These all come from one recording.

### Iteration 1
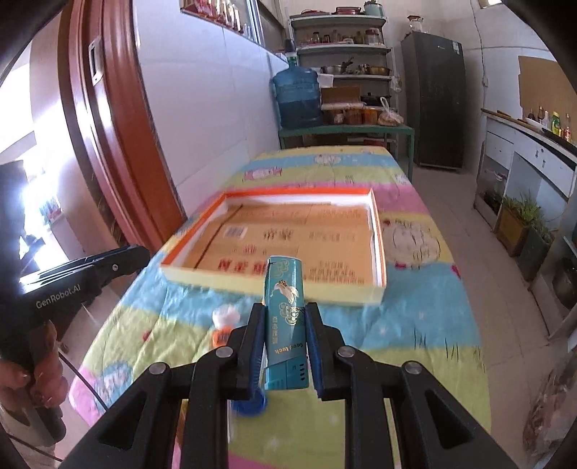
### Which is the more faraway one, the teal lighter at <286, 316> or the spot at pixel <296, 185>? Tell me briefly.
The spot at pixel <296, 185>.

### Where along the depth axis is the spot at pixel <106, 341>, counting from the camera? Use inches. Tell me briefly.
Looks like 9 inches.

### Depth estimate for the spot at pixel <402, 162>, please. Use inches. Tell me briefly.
It's 77 inches away.


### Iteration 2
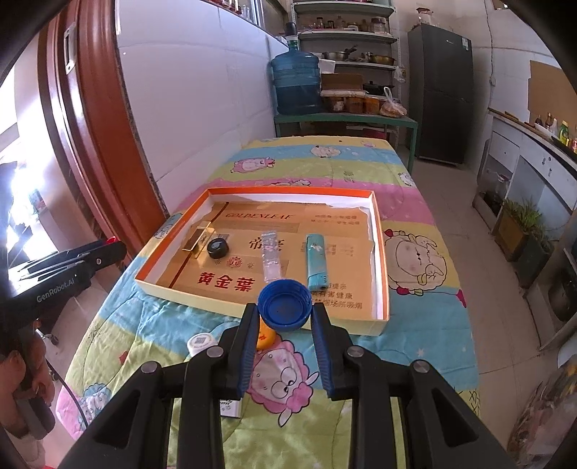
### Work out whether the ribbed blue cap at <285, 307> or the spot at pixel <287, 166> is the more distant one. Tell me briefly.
The spot at pixel <287, 166>.

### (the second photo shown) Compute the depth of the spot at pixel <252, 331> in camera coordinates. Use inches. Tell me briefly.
4 inches.

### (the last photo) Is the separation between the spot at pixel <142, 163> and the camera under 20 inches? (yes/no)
yes

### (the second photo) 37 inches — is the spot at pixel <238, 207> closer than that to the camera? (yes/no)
yes

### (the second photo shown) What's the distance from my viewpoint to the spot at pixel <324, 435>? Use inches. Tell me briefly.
The depth is 5 inches.

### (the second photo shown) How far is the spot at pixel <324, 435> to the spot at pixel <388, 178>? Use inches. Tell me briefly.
It's about 19 inches.

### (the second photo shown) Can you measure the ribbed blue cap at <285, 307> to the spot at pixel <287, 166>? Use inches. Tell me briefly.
About 18 inches, straight-line.

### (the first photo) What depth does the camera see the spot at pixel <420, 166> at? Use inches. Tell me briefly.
Around 74 inches.

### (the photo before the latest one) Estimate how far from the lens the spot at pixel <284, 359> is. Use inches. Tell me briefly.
Approximately 4 inches.

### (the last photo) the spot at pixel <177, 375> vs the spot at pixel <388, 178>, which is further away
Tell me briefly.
The spot at pixel <388, 178> is farther.

